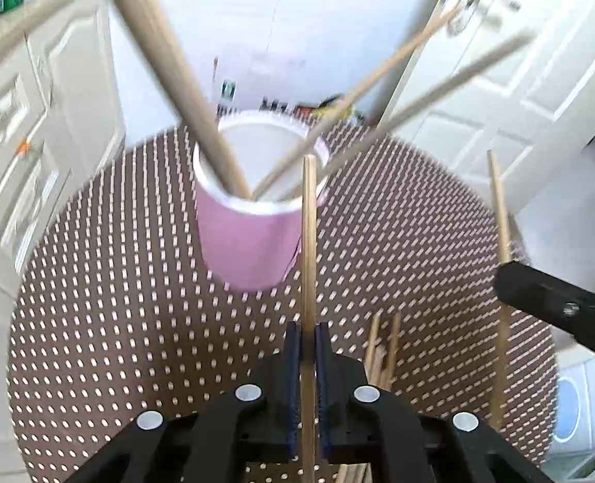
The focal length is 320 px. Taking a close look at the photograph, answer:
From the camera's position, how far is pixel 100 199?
0.247 m

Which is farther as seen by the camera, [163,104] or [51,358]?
[163,104]

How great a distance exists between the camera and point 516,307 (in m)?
0.123

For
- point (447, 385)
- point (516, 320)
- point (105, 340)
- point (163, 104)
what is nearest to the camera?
point (105, 340)

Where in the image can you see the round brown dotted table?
[100,327]

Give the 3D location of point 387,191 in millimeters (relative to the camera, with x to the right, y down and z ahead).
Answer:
(96, -54, 326)

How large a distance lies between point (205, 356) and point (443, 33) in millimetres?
782

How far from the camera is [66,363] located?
0.559 ft

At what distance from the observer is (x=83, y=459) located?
13.8 cm

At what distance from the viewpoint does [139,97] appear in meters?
0.901

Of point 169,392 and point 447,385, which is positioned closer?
point 169,392

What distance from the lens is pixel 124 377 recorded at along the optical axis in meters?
0.182

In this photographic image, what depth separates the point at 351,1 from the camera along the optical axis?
2.232ft

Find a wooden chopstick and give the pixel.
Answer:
(308, 244)

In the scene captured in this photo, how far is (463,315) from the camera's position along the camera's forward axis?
0.872 ft

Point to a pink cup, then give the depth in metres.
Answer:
(249,239), 0.186 metres

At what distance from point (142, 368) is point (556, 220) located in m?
1.741

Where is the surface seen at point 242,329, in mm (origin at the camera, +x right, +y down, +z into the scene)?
(-40, 63, 219)

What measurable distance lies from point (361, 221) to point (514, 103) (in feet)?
2.838

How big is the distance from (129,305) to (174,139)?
181 mm
